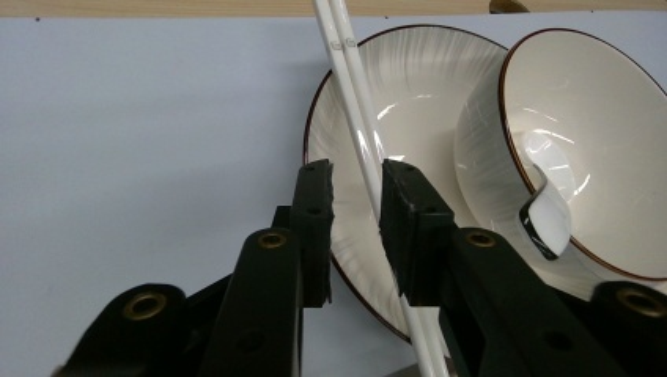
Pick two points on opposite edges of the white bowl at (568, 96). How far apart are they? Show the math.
Physical span ≈ 10.9 cm
Edge pixels: (560, 30), (560, 275)
Apparent span = 275 - 30 = 245 px
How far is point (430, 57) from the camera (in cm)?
20.5
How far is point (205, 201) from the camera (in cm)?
16.2
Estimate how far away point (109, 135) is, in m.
0.160
